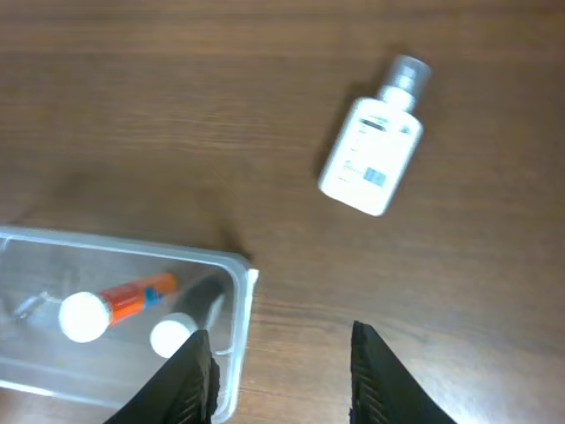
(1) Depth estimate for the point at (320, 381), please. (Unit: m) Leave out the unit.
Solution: 0.389
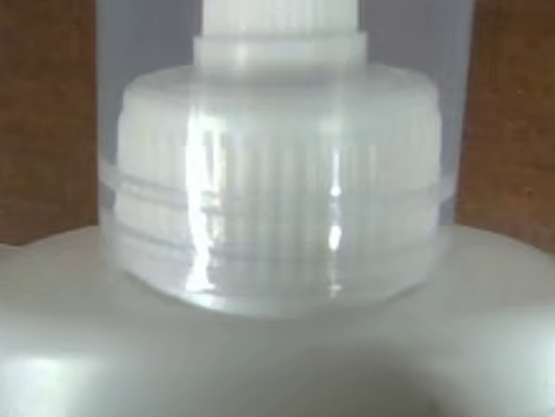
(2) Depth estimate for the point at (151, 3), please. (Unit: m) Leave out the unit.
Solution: 0.194
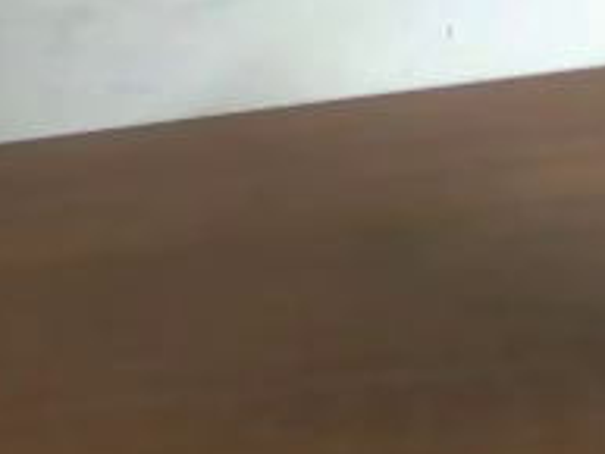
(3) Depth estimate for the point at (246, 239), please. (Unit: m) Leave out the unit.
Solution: 0.488
